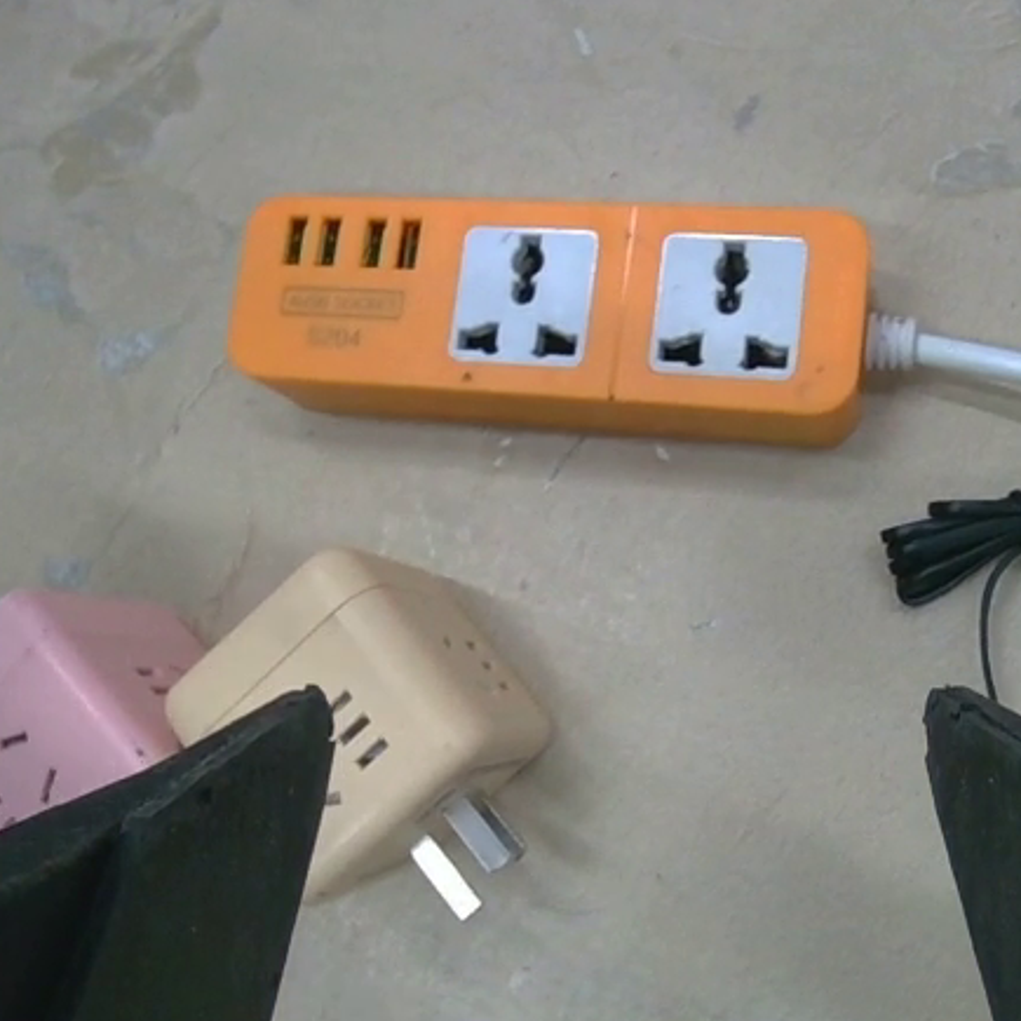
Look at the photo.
### Would it be wrong to deny that the orange socket strip is to the left of the beige cube adapter, from the camera's perspective?
no

### Trimming the picture from its right side, which would disappear sooner: the beige cube adapter or the orange socket strip?
the orange socket strip

